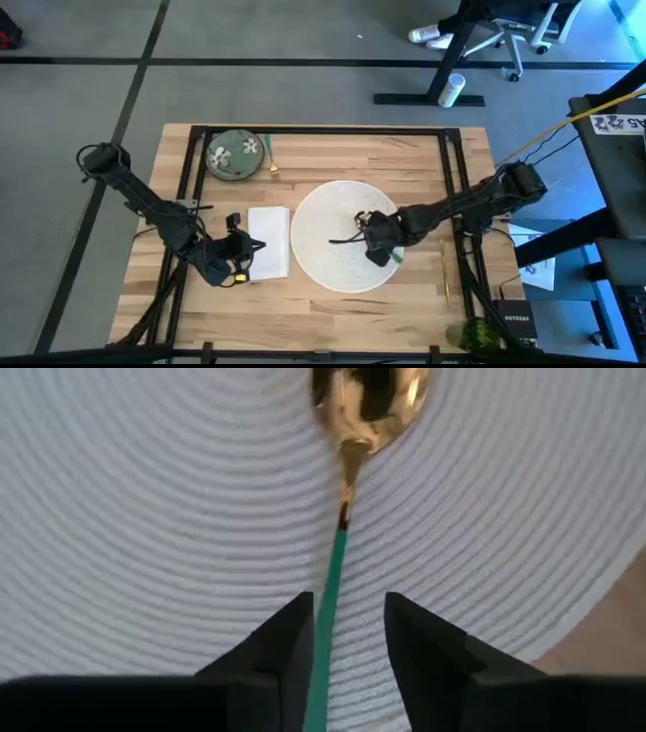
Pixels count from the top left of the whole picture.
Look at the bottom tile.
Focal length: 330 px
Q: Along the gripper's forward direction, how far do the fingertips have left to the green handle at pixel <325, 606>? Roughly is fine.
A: 2 centimeters
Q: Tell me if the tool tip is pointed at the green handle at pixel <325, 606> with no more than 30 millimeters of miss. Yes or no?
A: yes
